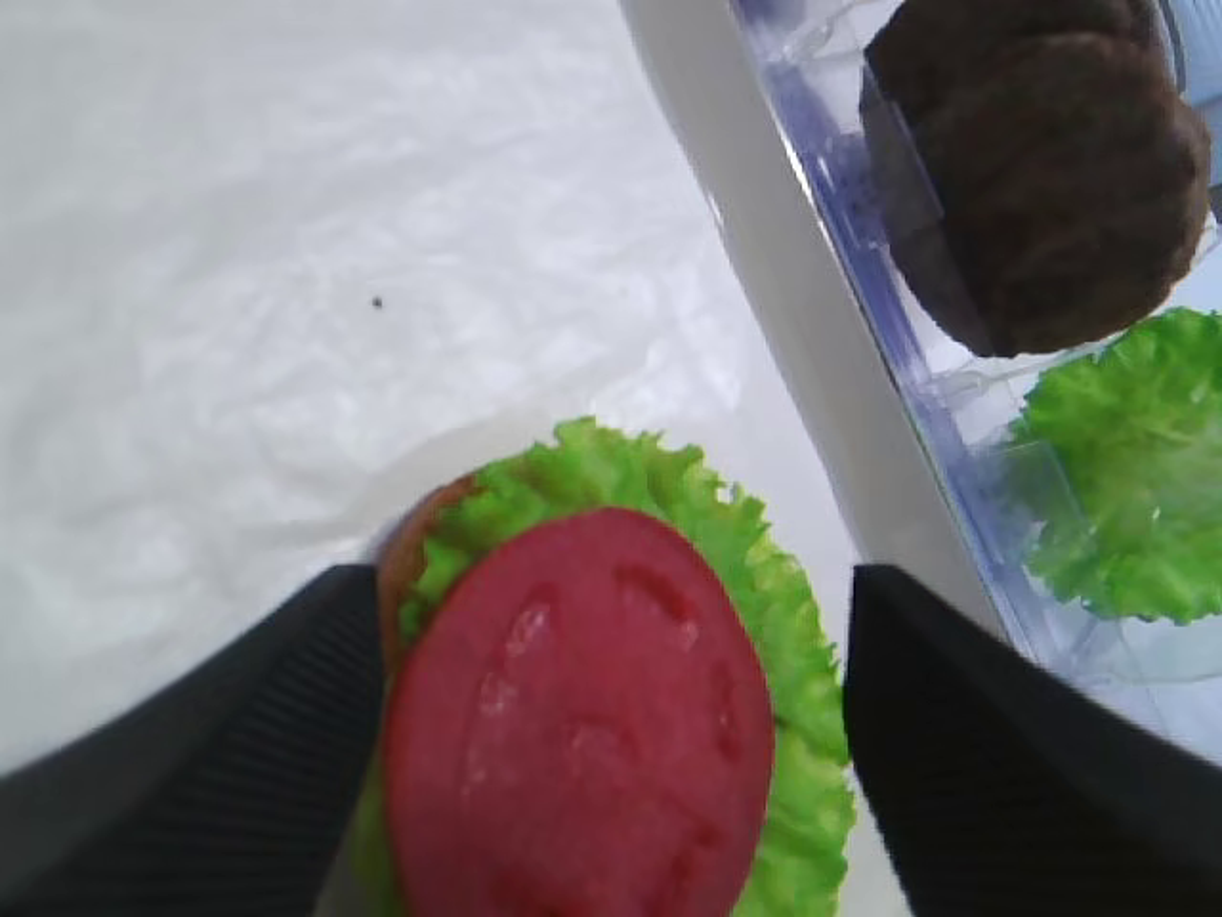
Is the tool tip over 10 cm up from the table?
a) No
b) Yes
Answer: a
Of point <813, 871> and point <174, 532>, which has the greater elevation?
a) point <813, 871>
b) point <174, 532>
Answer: a
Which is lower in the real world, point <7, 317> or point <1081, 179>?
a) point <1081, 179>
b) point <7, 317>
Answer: b
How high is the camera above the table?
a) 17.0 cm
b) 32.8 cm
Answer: a
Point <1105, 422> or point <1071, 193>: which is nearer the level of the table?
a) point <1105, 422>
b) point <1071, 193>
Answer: a
